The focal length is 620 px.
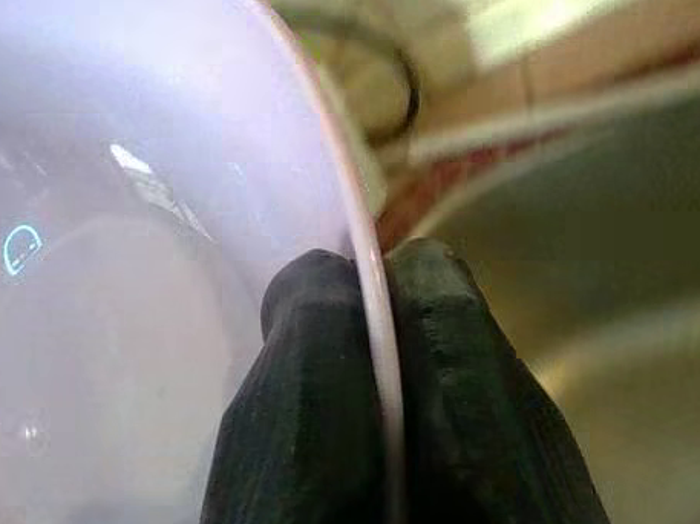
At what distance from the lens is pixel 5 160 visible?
121mm

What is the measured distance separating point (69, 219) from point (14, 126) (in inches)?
0.85

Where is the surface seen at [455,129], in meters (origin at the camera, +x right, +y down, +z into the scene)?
(0.055, -0.070, 0.322)

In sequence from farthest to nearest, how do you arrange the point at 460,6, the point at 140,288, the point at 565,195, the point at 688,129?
1. the point at 460,6
2. the point at 565,195
3. the point at 688,129
4. the point at 140,288

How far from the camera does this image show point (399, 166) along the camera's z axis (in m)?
0.33

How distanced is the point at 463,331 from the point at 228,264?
64 millimetres

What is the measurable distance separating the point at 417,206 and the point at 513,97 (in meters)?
0.08

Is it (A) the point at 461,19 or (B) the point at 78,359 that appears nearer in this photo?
(B) the point at 78,359

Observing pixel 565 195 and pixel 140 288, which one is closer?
pixel 140 288

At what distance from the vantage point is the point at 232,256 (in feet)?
0.39

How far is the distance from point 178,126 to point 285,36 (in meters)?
0.05

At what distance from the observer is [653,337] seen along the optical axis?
1.081 ft

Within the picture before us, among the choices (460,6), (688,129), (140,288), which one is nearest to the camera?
(140,288)

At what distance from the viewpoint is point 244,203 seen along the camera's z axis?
11.0 cm

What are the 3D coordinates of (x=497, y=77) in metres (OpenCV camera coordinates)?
(0.082, -0.104, 0.343)

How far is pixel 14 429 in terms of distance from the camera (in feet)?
0.43

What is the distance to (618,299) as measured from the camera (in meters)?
0.33

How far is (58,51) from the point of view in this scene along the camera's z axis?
111 millimetres

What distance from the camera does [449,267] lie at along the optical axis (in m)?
0.08

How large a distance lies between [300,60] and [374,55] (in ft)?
0.96

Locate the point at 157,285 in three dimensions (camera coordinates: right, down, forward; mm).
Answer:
(-40, 5, 124)

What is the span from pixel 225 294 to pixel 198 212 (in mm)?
17

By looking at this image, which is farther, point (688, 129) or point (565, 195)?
point (565, 195)
